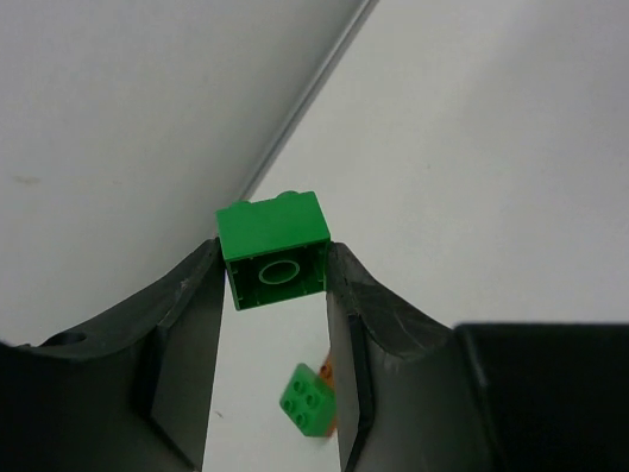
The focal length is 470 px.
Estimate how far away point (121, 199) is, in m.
0.53
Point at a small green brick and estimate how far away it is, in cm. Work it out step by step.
Pixel: (310, 400)
Opposite edges: (290, 382), (329, 425)
Span in the image = √((329 - 290)² + (425 - 382)²) = 58 px
Physical span ≈ 4.0 cm
Distance from the camera = focal length × physical span / span in the image = 470 × 4.0 / 58 = 32.4 cm
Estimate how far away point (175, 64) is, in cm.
48.7
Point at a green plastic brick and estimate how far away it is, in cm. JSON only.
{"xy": [272, 246], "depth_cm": 12.9}
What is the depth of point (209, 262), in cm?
12.4
